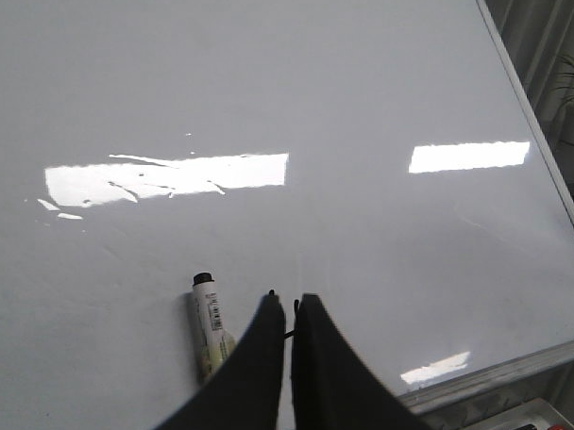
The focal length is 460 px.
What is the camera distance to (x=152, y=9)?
0.422 metres

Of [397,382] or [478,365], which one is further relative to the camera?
[478,365]

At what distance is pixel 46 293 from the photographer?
1.027 ft

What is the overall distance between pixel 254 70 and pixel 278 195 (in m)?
0.132

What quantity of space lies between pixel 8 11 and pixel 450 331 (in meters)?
0.470

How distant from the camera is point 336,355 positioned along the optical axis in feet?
0.281

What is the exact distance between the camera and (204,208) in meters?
0.381

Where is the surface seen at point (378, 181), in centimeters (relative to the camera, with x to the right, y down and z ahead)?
(9.4, -3.4, 47.6)

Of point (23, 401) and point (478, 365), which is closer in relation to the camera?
point (23, 401)

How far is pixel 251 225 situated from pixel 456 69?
380 mm

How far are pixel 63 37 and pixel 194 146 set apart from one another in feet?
0.440

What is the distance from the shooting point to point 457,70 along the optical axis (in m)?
0.600

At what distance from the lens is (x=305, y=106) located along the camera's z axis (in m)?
0.466

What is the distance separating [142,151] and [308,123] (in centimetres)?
16.7

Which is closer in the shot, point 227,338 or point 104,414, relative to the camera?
point 104,414

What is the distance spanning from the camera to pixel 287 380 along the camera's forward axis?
10.4 centimetres

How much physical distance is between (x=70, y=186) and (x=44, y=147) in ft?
0.113

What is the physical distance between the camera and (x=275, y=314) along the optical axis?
0.331 ft

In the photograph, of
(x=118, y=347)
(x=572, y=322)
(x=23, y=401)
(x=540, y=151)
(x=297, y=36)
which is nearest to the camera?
(x=23, y=401)

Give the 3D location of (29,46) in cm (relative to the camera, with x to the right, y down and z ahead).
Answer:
(-19.9, -13.1, 36.1)

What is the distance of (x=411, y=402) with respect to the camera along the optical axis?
1.320 ft

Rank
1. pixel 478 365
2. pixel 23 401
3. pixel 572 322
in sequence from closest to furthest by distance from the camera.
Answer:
pixel 23 401 < pixel 478 365 < pixel 572 322

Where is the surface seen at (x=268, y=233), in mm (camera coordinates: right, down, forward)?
(-16, 16, 399)
